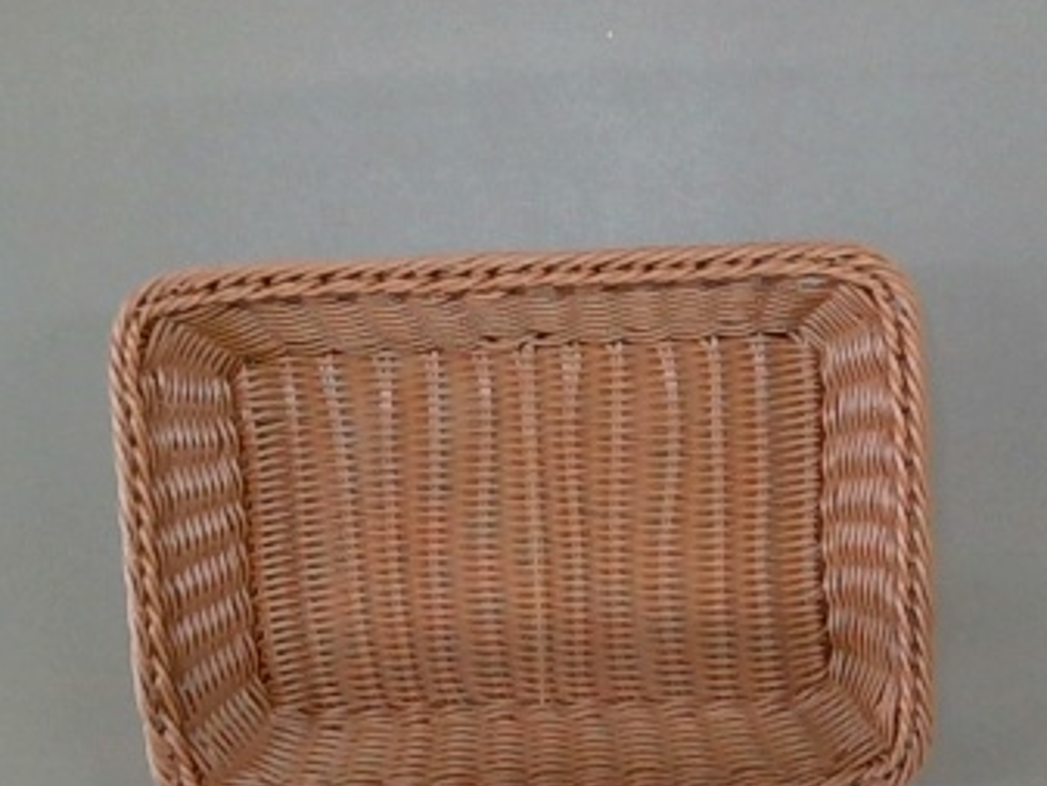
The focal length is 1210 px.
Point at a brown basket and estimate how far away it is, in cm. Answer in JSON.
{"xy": [511, 535], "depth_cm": 56.9}
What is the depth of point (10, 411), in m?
0.570
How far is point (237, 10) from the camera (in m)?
0.549
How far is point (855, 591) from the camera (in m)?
0.544
